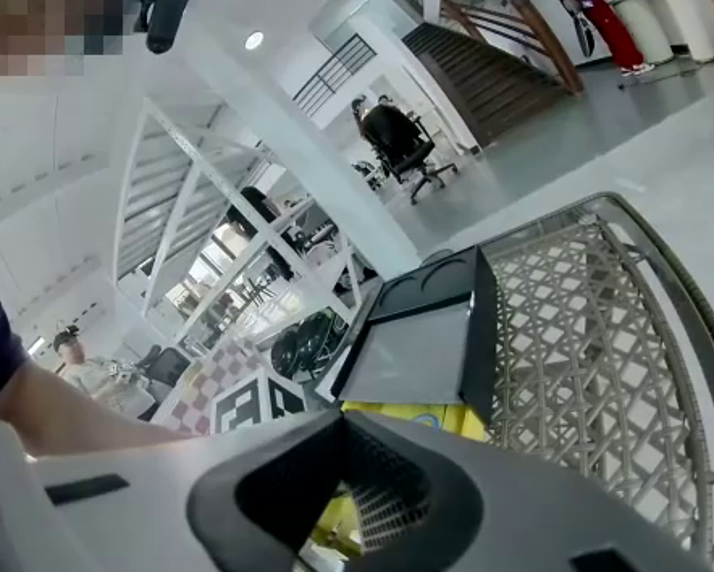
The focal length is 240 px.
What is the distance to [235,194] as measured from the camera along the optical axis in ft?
3.072

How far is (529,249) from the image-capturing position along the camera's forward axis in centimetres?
39.8

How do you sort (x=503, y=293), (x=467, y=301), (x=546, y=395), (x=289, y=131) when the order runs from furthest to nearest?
1. (x=289, y=131)
2. (x=503, y=293)
3. (x=467, y=301)
4. (x=546, y=395)

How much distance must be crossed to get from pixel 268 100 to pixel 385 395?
1.449 metres

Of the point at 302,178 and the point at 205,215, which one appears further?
the point at 205,215

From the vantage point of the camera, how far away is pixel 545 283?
32.2cm

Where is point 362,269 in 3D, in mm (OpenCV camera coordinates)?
(42, -126, 1799)

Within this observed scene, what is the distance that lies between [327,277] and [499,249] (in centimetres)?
108.4

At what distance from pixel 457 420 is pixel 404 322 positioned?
0.163 m

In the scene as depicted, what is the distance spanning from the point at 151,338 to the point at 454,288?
6148 mm

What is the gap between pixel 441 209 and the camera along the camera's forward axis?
1.937 m

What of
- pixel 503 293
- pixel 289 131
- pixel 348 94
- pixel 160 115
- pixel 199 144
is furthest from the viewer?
pixel 348 94

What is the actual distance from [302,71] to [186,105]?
6334mm

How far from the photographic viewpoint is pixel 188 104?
3.156 feet

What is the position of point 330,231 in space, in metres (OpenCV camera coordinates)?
(-0.319, -0.655, 2.900)

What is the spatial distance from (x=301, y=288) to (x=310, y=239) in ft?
4.252

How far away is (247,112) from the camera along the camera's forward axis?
1122mm

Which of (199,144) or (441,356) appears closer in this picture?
(441,356)

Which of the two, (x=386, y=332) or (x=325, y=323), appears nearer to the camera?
(x=386, y=332)

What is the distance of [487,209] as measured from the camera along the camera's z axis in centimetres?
140.8

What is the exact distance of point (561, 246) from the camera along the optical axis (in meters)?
0.344

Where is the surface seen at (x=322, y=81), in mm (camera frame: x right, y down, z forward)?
(-895, -5515, 5463)

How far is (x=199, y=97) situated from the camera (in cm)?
103.5
